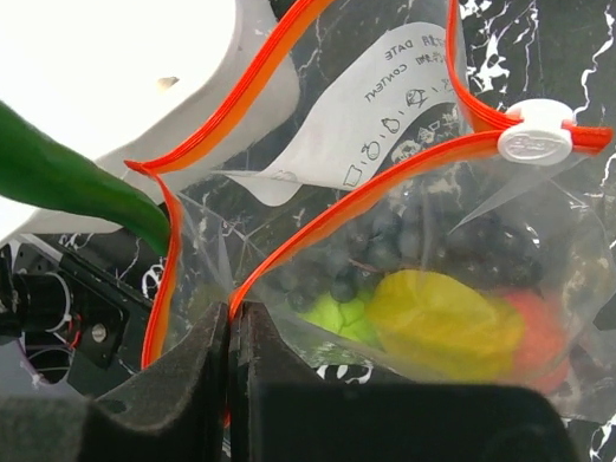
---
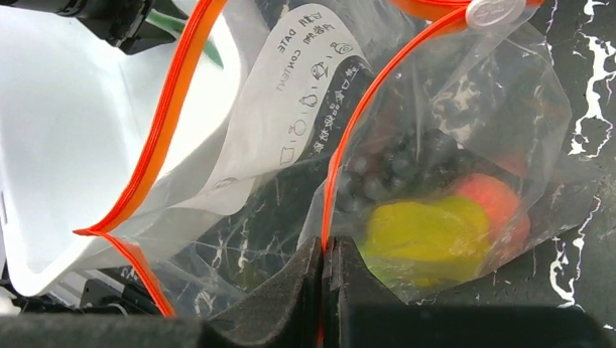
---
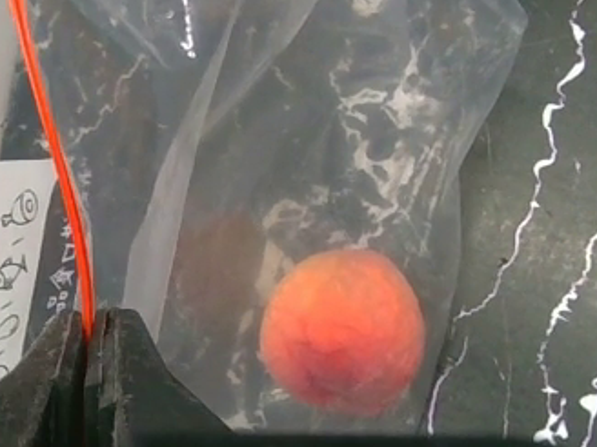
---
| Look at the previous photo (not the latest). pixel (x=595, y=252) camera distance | 11in |
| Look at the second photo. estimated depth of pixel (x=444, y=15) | 4in |
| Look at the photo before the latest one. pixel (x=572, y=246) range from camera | 11in |
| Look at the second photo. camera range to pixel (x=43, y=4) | 16in |
